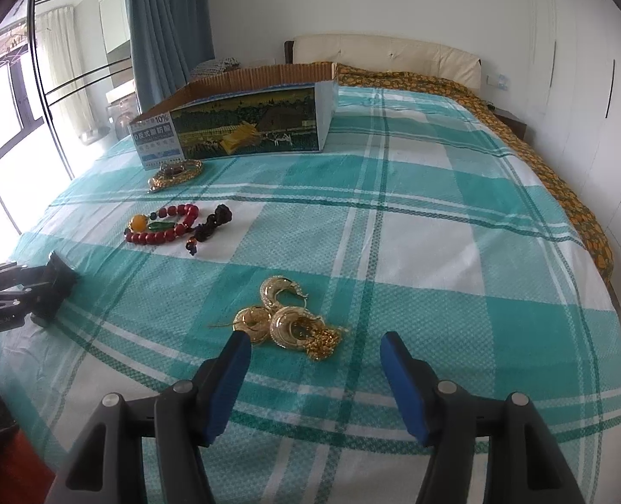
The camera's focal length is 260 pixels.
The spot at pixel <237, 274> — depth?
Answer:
about 17.1 cm
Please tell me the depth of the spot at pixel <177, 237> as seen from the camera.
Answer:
about 20.5 cm
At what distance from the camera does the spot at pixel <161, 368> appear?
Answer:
about 12.3 cm
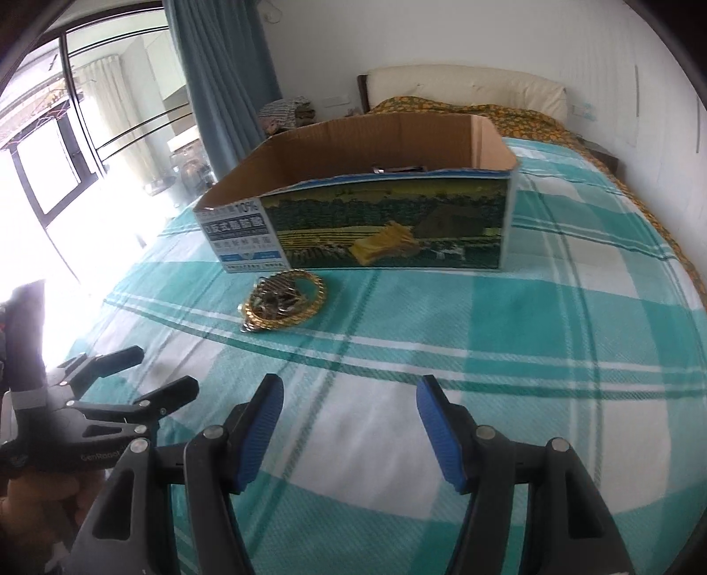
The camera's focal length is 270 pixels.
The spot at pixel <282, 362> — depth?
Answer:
about 18.2 cm
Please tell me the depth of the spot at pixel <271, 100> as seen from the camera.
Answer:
about 195.7 cm
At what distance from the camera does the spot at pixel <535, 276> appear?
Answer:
about 18.3 cm
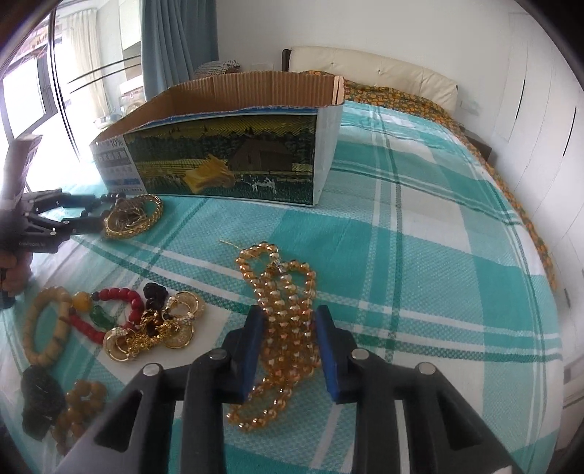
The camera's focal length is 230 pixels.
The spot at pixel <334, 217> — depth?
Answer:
about 18.1 cm
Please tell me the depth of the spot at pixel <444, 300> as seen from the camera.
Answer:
about 12.8 cm
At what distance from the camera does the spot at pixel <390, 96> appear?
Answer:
about 142.8 cm
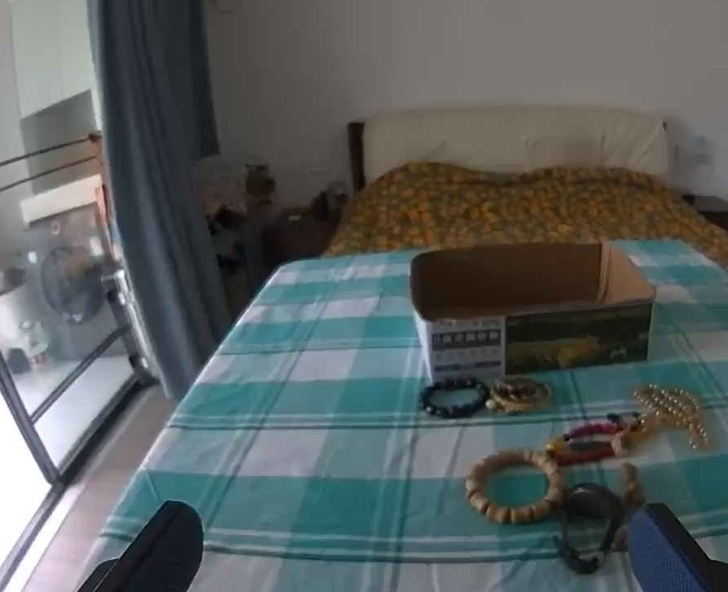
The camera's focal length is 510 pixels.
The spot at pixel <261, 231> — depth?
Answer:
about 270.2 cm
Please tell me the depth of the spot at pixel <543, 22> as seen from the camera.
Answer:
about 235.4 cm
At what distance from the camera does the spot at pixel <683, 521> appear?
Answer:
about 31.9 cm
